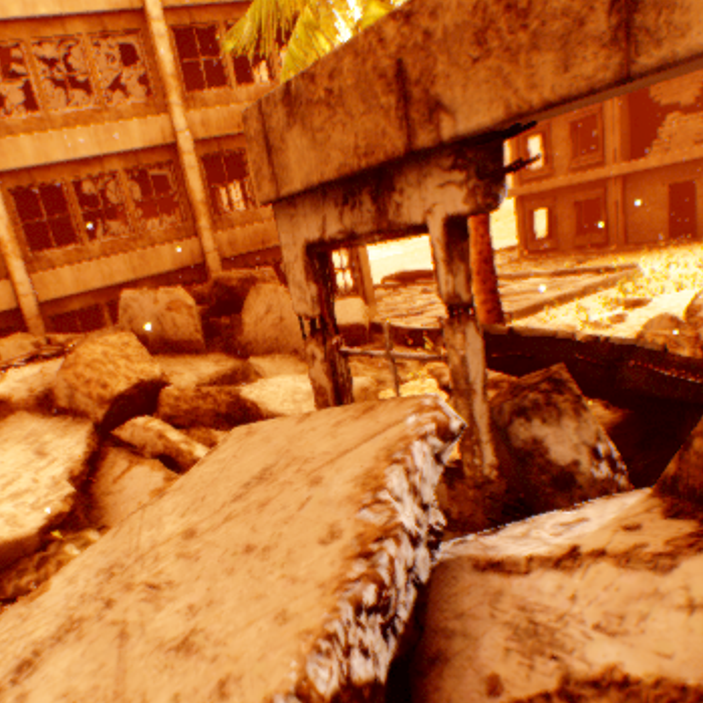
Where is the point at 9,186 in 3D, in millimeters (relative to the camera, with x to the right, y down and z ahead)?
(-8119, -3845, 15105)

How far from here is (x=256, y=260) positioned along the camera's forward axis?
18.9m

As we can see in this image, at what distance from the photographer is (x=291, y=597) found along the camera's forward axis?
8.28 ft

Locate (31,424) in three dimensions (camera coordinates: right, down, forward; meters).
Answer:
(-5.63, 1.25, 10.61)

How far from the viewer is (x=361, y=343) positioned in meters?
14.8

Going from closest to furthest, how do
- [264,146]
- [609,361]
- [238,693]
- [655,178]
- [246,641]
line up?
1. [238,693]
2. [246,641]
3. [264,146]
4. [609,361]
5. [655,178]

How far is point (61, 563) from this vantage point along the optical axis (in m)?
7.46

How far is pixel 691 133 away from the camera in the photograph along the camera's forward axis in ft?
86.8

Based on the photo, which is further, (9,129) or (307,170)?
(9,129)

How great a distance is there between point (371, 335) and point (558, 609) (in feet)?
42.0

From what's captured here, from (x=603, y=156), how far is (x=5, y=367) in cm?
2504

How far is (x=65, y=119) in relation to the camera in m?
15.8

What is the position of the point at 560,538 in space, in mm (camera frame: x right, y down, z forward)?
(961, 890, 3071)

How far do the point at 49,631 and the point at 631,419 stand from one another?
6.64 meters

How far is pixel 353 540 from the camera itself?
270 centimetres

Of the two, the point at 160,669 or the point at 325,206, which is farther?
the point at 325,206

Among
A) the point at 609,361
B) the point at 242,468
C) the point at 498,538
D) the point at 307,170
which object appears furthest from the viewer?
the point at 609,361

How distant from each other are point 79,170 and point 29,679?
610 inches

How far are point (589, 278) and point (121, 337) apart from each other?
1364 cm

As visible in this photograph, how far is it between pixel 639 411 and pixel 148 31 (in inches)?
592

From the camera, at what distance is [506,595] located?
2.95 m

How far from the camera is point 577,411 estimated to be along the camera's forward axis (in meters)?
4.43

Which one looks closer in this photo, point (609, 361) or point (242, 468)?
point (242, 468)
